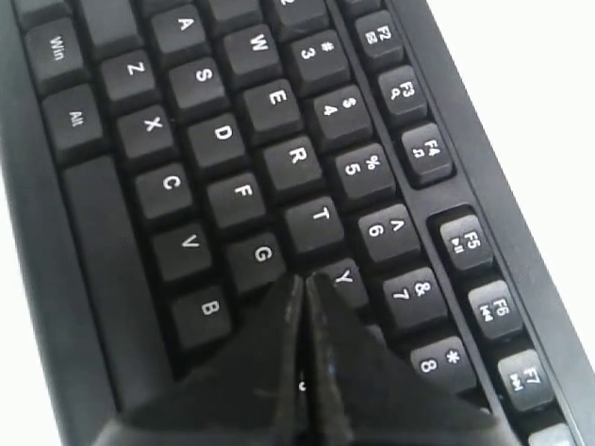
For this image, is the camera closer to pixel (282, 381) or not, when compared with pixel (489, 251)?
yes
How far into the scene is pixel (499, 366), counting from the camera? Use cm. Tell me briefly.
Approximately 12.1 centimetres.
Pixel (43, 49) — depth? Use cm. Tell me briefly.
Estimated at 14.1 centimetres.
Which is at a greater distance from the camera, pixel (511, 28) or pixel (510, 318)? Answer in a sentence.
Pixel (511, 28) is more distant.
